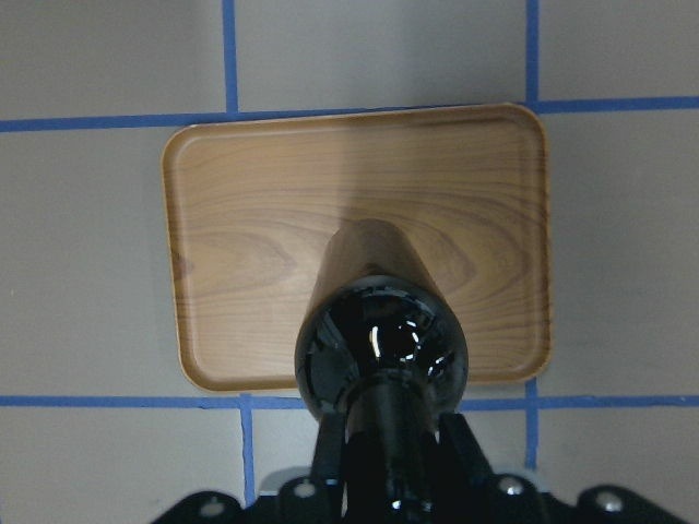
Input: Estimate how far from the lens the spot at pixel [646, 354] is.
Output: The spot at pixel [646, 354] sits about 0.420 metres away.
Input: Nearer to camera: the spot at pixel [473, 490], or the spot at pixel [534, 389]?
Output: The closer one is the spot at pixel [473, 490].
Input: Estimate the camera's range to the spot at pixel [270, 463].
Output: It's roughly 0.446 metres from the lens.
Input: For this image, determine the depth of the spot at pixel [31, 443].
Output: Maybe 0.458 metres.
